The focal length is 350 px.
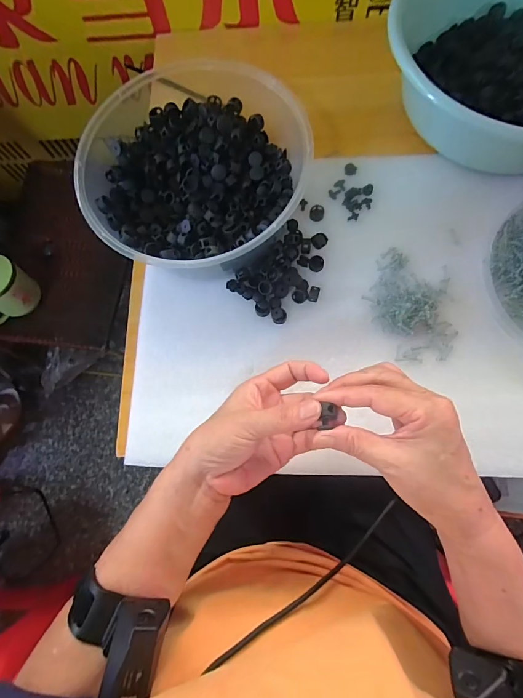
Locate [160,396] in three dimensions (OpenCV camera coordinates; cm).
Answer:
(-11.6, 5.5, 40.2)

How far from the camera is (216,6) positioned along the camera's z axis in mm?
502

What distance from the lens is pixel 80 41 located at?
1.813ft

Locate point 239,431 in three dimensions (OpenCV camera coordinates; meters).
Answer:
(-0.017, 0.063, 0.265)

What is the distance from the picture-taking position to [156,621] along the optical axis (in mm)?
238

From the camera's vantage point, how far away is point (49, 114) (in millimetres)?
712

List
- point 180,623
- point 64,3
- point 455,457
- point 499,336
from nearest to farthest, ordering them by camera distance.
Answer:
point 455,457 < point 180,623 < point 499,336 < point 64,3

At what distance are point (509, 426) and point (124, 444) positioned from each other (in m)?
0.42

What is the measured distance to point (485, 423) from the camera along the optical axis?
0.38 m

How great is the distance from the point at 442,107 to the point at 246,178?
221 millimetres

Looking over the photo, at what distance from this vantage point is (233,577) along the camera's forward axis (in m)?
0.35

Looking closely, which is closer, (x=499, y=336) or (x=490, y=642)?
(x=490, y=642)

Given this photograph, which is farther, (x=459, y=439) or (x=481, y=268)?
(x=481, y=268)

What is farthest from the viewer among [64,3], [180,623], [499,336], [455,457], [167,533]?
[64,3]

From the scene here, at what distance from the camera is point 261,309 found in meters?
0.41

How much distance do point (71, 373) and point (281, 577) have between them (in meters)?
0.73

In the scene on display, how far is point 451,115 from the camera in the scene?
0.36 metres

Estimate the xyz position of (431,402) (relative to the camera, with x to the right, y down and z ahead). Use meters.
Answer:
(0.118, 0.037, 0.242)

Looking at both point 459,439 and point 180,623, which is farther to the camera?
point 180,623

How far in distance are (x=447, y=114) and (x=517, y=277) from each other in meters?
0.19

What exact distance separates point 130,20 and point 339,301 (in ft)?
1.78

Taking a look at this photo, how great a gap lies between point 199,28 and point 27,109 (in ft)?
1.38

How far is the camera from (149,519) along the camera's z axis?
10.83 inches
